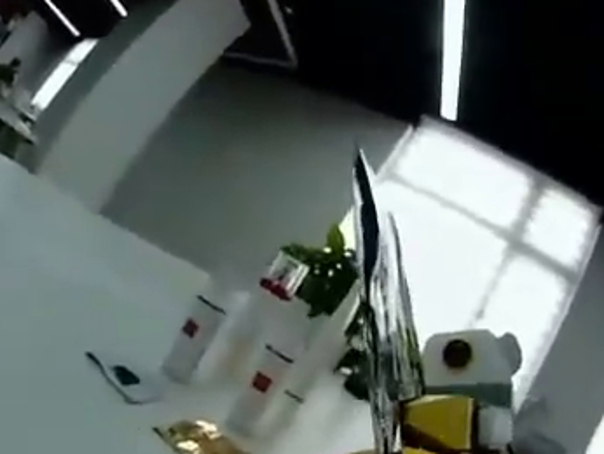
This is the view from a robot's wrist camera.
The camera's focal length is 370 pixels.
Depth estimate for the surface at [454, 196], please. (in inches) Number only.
98.7
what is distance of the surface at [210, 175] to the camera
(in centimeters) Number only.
316.5
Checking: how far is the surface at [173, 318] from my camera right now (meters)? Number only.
0.537
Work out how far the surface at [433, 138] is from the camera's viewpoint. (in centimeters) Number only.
273.4
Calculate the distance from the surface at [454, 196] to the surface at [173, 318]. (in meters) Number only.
2.384
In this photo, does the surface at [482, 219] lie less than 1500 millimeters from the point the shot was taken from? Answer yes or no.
No.
